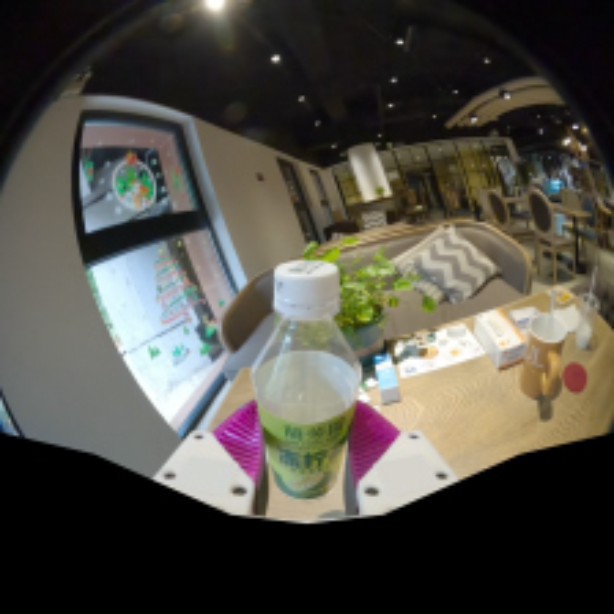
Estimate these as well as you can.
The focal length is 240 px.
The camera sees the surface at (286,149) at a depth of 11.7ft.
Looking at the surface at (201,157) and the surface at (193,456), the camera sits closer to the surface at (193,456).
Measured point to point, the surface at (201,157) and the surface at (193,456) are 6.8ft apart.
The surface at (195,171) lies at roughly 5.1ft from the camera.
